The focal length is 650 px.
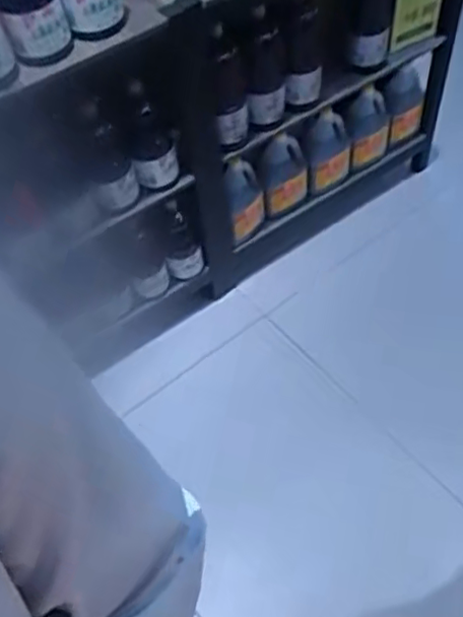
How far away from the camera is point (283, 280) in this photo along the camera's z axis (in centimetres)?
190.3

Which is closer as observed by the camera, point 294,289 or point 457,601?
point 457,601

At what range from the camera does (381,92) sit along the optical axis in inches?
65.71

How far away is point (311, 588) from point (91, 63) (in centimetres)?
123.6

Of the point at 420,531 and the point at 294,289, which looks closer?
the point at 420,531

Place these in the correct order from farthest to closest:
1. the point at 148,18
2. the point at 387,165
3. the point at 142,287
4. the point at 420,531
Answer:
the point at 387,165 > the point at 142,287 > the point at 420,531 > the point at 148,18

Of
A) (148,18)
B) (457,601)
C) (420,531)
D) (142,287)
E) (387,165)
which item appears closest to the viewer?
(148,18)

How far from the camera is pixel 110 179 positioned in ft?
4.329

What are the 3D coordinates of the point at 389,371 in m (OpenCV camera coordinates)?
(0.502, 0.202, 2.042)

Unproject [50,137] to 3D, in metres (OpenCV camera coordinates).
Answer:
(-0.338, -0.319, 1.214)

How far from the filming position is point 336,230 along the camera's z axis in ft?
6.164

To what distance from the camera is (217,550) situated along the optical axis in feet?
5.219

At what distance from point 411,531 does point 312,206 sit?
892mm

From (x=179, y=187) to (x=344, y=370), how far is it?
892 millimetres

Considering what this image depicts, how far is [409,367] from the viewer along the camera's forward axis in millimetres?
2024

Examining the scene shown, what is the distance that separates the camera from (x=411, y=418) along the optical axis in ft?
6.928

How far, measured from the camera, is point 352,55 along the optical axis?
5.206 ft

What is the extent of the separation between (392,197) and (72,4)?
3.695 feet

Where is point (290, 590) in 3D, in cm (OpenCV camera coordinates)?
(14.0, 66.5, 151.4)

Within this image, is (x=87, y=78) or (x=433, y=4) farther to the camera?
(x=433, y=4)

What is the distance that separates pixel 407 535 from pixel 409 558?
0.056 metres

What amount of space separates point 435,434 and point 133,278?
1.155m

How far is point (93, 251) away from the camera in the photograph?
1.619 meters
